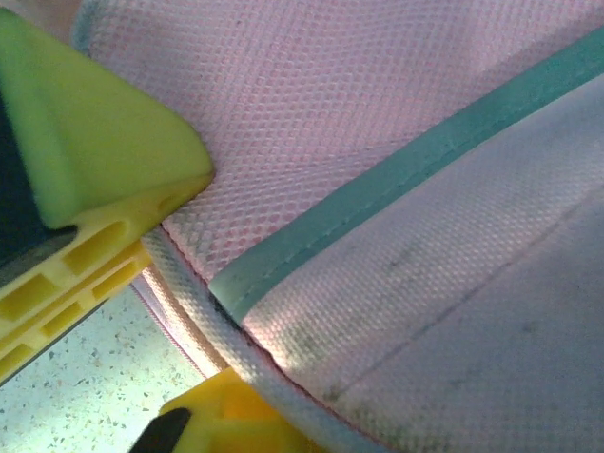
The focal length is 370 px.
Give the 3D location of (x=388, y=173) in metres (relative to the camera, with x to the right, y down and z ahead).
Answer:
(0.019, -0.011, 0.081)

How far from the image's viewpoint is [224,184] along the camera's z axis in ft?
0.252

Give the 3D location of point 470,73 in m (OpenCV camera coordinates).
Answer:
(0.041, -0.038, 0.091)

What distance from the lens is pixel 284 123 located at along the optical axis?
83 mm

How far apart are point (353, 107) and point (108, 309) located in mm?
195

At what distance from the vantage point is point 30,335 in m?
0.064

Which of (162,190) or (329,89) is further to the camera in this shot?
(329,89)

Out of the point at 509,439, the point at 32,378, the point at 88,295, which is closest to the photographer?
the point at 509,439

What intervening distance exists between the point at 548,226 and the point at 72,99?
0.090 m

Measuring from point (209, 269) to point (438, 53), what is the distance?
7.5 centimetres

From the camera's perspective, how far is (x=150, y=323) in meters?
0.210

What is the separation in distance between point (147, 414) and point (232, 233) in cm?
17.8

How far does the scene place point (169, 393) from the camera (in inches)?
7.87

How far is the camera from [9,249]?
1.61 inches

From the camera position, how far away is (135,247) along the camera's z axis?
0.072m

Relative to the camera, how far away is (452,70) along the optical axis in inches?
3.56

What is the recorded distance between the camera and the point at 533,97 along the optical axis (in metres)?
0.090

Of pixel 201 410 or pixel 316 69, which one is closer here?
pixel 201 410

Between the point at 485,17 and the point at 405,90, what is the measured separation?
3.2cm

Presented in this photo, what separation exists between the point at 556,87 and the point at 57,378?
0.264m

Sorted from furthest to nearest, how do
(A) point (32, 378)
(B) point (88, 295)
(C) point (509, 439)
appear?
(A) point (32, 378) > (B) point (88, 295) > (C) point (509, 439)

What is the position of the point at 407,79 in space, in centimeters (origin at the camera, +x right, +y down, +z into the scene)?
(2.5, -3.5, 8.8)

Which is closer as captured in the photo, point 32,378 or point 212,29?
point 212,29
